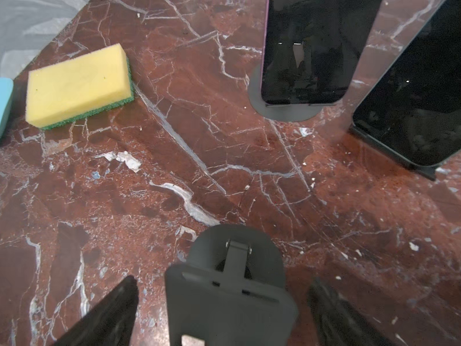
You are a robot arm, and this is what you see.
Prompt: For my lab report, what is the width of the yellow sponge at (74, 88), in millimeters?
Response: 71 millimeters

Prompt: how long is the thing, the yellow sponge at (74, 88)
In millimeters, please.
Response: 119 millimeters

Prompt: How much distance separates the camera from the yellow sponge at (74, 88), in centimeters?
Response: 22.0 centimeters

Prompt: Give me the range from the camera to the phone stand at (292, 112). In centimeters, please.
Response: 20.4 centimeters

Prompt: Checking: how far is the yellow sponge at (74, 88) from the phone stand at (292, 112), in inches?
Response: 9.5 inches

